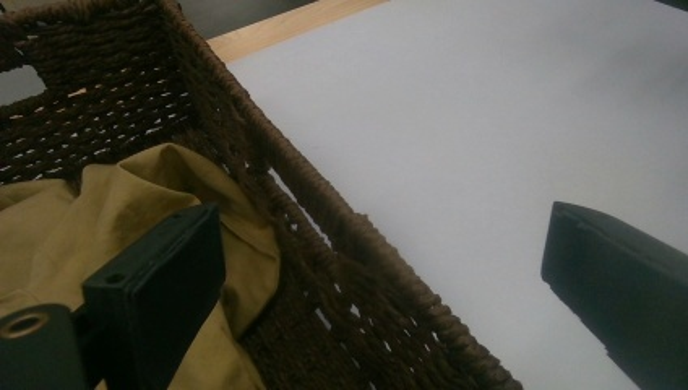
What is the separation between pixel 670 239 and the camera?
0.851 feet

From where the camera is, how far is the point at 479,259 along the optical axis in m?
0.249

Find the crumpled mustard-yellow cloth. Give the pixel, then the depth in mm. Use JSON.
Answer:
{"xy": [99, 220], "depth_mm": 172}

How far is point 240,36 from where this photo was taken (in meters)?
0.455

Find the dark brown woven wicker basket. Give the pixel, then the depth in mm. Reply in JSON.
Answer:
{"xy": [341, 236], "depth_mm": 143}

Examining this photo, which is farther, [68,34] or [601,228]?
[68,34]

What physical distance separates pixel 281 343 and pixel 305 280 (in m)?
0.039

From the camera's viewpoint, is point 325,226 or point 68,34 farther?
point 68,34

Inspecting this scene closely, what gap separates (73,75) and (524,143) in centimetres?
36.1

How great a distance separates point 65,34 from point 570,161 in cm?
39.3

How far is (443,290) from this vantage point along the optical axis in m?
0.235

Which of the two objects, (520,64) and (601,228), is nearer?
(601,228)

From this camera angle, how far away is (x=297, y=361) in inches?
7.93

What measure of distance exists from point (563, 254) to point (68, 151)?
33.0cm

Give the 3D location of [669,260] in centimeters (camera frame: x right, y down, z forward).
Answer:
(5.7, 1.2, 6.2)

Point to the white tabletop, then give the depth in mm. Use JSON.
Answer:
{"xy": [455, 114], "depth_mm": 342}

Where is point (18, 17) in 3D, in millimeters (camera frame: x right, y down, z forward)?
(-193, -106, 209)

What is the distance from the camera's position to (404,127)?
330mm

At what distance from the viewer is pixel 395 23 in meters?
0.445

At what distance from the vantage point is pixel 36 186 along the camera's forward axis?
0.798 feet
